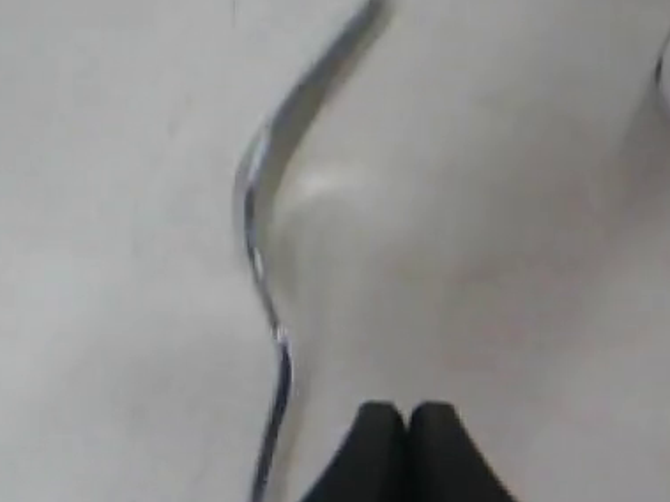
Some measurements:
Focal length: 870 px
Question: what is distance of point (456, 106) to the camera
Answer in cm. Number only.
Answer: 16.7

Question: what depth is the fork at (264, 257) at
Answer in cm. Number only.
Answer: 16.7

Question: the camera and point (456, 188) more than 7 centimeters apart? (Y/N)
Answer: Y

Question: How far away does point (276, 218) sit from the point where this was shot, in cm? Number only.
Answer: 16.7

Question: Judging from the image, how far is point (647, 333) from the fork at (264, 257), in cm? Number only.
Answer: 7.5

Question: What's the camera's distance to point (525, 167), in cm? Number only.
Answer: 16.6

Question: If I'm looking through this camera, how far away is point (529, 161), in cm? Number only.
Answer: 16.6

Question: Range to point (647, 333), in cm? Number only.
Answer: 16.5

